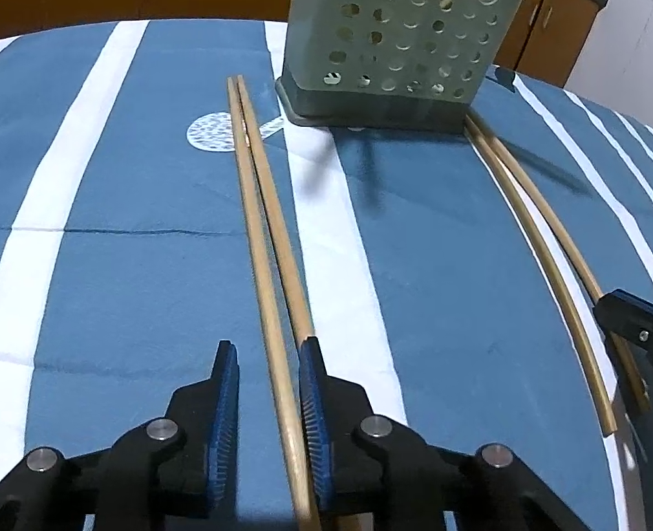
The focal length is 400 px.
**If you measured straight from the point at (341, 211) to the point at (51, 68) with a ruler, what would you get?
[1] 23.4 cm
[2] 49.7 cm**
1

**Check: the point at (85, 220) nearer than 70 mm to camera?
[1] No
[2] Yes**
1

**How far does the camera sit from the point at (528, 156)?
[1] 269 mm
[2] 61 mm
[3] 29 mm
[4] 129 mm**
1

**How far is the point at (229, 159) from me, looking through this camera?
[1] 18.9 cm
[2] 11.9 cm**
1

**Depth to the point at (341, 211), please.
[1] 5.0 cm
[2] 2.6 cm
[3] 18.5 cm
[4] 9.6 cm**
3

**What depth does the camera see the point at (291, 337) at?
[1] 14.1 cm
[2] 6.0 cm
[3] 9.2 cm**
1

